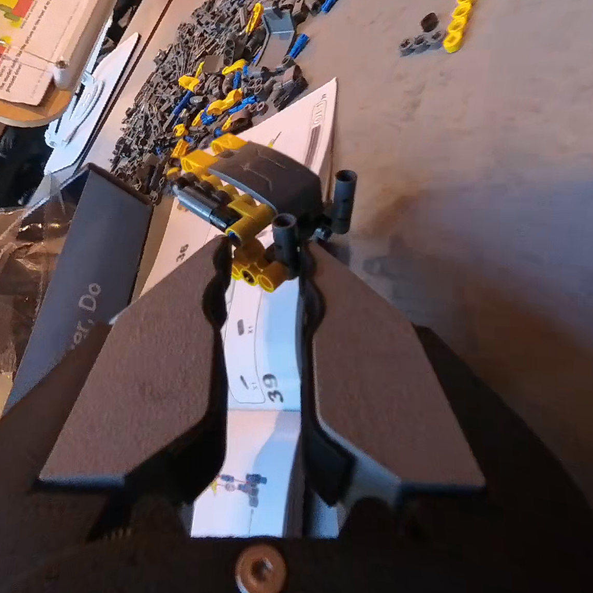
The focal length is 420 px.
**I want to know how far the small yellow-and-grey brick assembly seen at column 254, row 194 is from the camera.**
~13.8 centimeters

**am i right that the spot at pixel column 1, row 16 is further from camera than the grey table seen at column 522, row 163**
yes

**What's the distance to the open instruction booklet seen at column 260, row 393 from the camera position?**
~17.0 centimeters

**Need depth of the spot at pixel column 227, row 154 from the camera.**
~15.3 centimeters

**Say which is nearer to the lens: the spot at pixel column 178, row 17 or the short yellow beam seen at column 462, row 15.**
the short yellow beam seen at column 462, row 15

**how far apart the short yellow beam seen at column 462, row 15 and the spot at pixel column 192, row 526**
~23.6 centimeters

